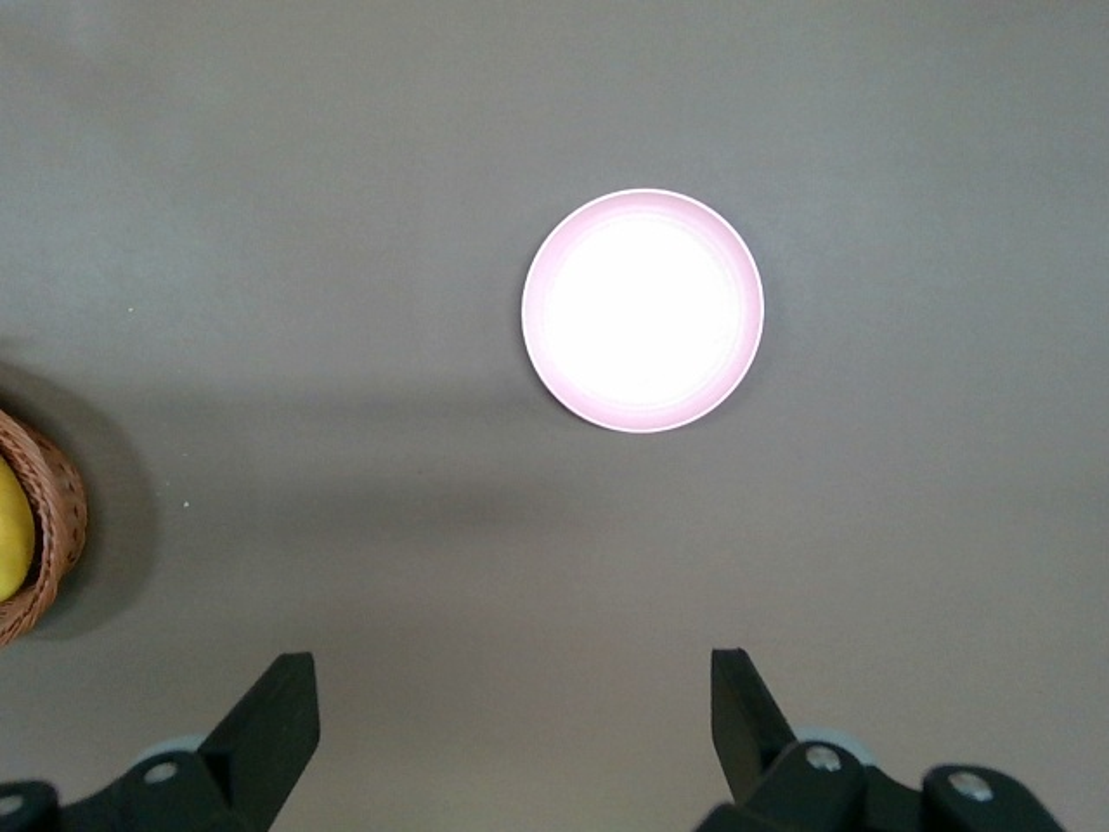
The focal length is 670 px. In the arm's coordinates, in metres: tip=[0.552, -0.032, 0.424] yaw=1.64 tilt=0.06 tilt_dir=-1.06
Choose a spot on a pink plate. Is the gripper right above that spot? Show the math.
Pink plate: at (645, 286)
Going straight down, the gripper lands at: (566, 418)
Gap right in the image ≈ 0.067 m
Gap up in the image ≈ 0.113 m
Image right, in the arm's axes = (cos(yaw), sin(yaw)) = (cos(1.64), sin(1.64)) = (-0.069, 0.998)
Image up, in the arm's axes = (-sin(yaw), cos(yaw)) = (-0.998, -0.069)
Move = gap right · image right + gap up · image up = 0.067 · (-0.069, 0.998) + 0.113 · (-0.998, -0.069) = (-0.117, 0.059) m
Goal = tip + move = (0.552, -0.032) + (-0.117, 0.059) = (0.435, 0.027) m
Length of the move = √((-0.117)² + 0.059²) = 0.131 m
Lined up (within 0.02 m)? 0.131 ≥ 0.02, so no
